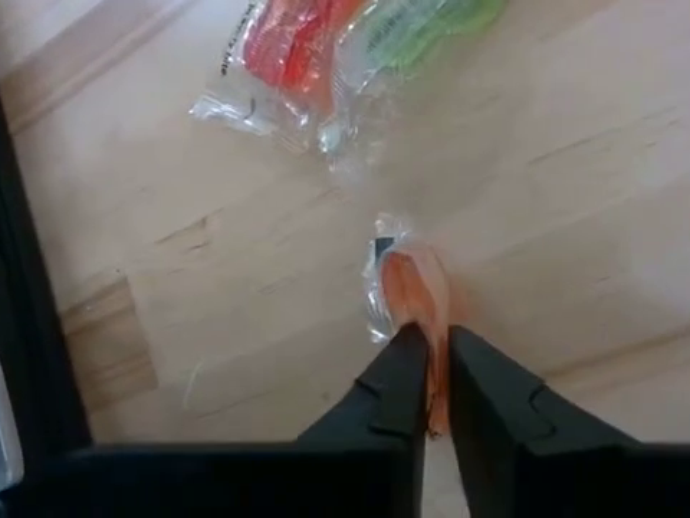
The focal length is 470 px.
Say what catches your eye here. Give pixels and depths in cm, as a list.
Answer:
- small orange wrapped candy (416, 288): 11.7 cm

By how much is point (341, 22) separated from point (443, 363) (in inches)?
3.69

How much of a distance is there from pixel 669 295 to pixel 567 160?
40 millimetres

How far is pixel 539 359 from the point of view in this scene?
4.37 inches

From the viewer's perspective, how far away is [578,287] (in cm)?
10.8

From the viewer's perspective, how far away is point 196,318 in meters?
0.152

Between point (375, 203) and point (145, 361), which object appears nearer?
point (375, 203)

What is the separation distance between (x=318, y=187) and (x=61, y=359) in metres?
0.111

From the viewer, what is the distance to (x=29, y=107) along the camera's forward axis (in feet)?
0.600

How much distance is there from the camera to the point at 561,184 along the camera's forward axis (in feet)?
0.360

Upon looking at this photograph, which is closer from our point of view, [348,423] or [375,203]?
[348,423]

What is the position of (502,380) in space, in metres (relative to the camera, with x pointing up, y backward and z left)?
(-0.020, -0.073, -0.026)

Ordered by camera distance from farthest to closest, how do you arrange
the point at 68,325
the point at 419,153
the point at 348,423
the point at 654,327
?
the point at 68,325
the point at 419,153
the point at 654,327
the point at 348,423

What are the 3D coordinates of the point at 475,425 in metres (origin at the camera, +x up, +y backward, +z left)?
(-0.027, -0.074, -0.021)

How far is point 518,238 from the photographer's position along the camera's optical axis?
4.47 inches

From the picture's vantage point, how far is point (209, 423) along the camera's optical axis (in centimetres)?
15.0

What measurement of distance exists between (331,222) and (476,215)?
0.135ft

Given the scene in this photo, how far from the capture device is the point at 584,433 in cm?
5.6
